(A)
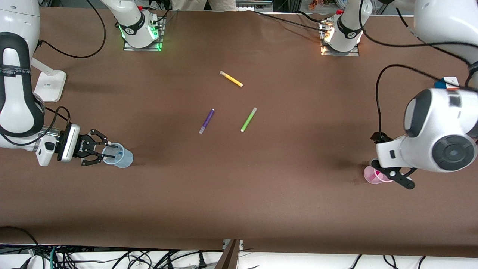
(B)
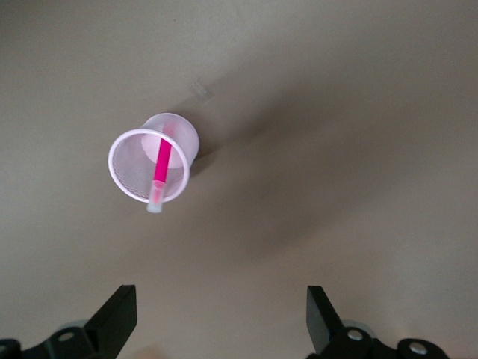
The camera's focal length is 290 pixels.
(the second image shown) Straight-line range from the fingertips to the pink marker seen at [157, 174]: 205 mm.
